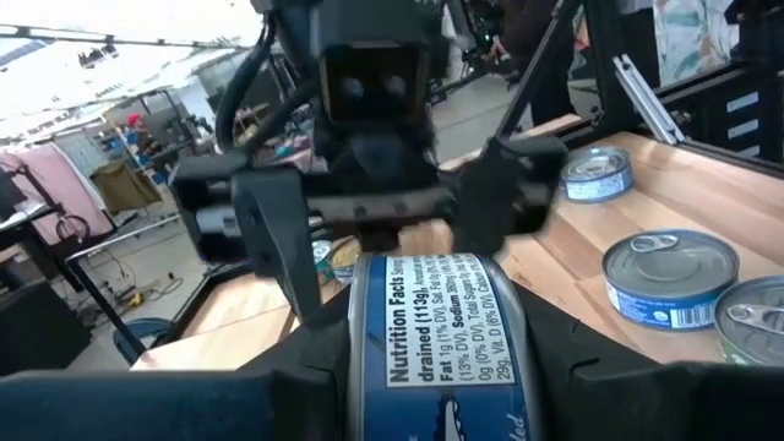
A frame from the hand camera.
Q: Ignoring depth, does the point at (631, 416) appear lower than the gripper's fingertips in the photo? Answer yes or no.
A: Yes.
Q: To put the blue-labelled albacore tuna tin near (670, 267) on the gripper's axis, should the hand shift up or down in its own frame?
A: It's down.
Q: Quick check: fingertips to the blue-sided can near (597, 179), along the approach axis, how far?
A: 35.4 cm along the approach axis.
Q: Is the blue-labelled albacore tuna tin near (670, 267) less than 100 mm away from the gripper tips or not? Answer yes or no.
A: no
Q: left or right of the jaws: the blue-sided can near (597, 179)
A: From what I can see, right.
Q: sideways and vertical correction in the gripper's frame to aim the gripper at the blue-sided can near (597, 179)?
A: You'd move 22.4 cm to the right and 5.2 cm down.
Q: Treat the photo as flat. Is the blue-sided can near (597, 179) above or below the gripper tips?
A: In the photo, the blue-sided can near (597, 179) is above the gripper tips.
